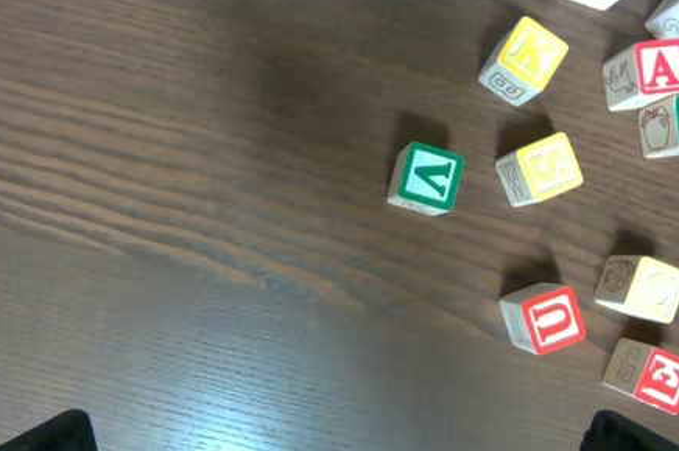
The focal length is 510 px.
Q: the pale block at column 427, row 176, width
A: My estimate is 3 centimetres.
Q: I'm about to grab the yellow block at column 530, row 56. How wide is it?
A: roughly 3 centimetres
